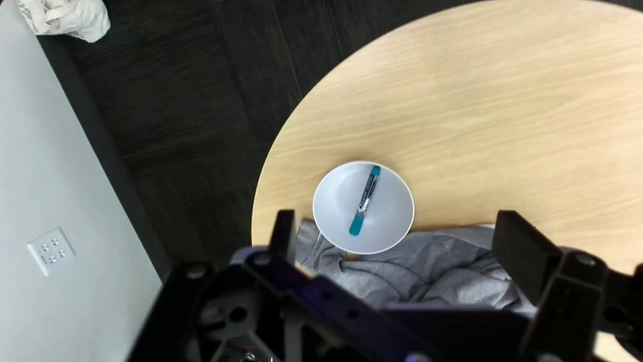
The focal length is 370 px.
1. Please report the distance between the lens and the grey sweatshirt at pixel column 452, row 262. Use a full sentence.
The grey sweatshirt at pixel column 452, row 262 lies at roughly 68.3 cm from the camera.
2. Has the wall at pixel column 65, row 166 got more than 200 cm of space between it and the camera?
No.
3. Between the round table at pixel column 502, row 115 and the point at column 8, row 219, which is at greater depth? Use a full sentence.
Out of the round table at pixel column 502, row 115 and the point at column 8, row 219, the one further from the camera is the point at column 8, row 219.
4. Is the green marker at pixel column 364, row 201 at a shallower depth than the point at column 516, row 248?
No.
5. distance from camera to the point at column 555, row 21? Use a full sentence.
Measured from the camera, the point at column 555, row 21 is 54.0 cm away.
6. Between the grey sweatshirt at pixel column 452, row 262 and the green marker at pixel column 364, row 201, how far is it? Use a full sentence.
A straight line from the green marker at pixel column 364, row 201 to the grey sweatshirt at pixel column 452, row 262 would be 19.9 cm long.
